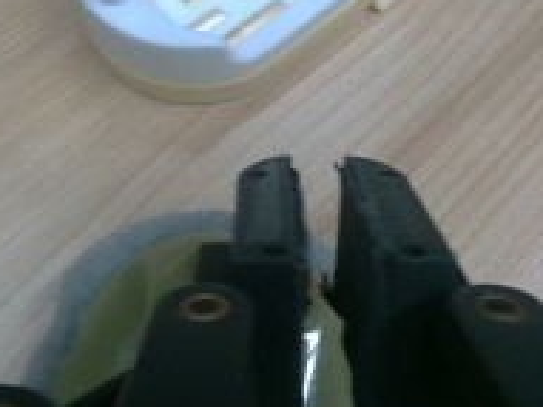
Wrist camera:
| greater camera distance (the surface at 524,374, the surface at 336,27) | The surface at 336,27 |
| which farther the surface at 183,152 or the surface at 530,323 | The surface at 183,152 |
| distance from camera to the surface at 456,288 | 77 millimeters |
| measured distance the surface at 183,152 to the surface at 530,323 | 119 millimeters |
| Distance (the surface at 353,72, the surface at 524,374) | 135 millimeters |
| 3D distance between the surface at 126,214 and the surface at 456,288 | 107 millimeters |
